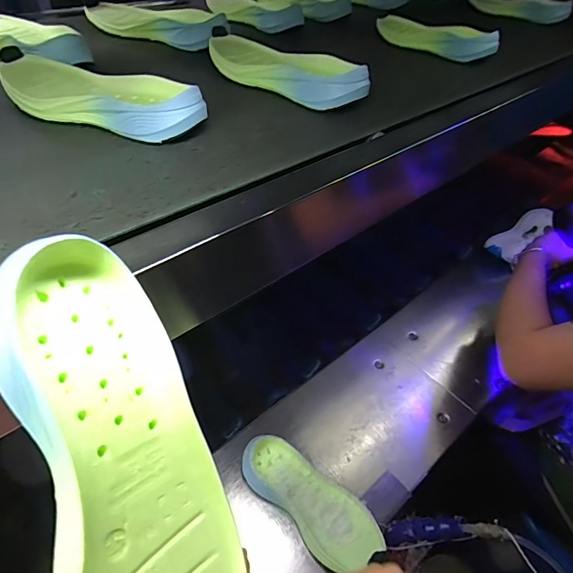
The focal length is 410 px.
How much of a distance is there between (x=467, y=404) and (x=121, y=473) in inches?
25.52

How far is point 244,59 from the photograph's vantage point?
0.605 m

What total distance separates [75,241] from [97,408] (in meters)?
0.098

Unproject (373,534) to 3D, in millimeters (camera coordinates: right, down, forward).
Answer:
(114, 324, 531)

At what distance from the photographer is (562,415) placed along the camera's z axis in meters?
0.714

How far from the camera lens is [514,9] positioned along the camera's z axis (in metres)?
1.024

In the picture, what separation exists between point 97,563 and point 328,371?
0.586 m

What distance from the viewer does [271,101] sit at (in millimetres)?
556

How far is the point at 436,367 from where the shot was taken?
77.6 centimetres

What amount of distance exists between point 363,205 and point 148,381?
27.00 inches

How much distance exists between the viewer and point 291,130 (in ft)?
1.633

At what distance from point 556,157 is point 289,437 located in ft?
4.938

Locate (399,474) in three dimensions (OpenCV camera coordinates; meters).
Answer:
(0.173, 0.288, 0.621)

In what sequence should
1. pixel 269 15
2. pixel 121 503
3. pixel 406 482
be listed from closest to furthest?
pixel 121 503 < pixel 406 482 < pixel 269 15

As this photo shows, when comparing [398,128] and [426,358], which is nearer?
[398,128]

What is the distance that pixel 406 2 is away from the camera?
958 mm

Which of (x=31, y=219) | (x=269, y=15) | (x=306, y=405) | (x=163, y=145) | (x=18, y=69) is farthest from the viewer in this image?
(x=269, y=15)

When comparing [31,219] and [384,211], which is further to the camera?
[384,211]

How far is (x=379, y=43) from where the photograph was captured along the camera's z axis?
83.6cm

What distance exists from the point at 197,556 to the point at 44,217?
297 mm

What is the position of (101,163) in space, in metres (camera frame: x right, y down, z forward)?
(-0.195, -0.131, 0.431)

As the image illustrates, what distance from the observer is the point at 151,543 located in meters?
0.235

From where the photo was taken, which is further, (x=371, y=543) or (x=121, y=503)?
(x=371, y=543)
